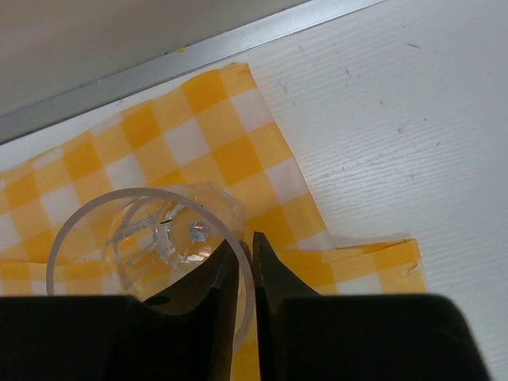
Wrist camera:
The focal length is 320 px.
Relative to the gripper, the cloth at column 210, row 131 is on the left.
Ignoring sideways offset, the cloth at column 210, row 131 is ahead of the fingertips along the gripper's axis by 8 centimetres.
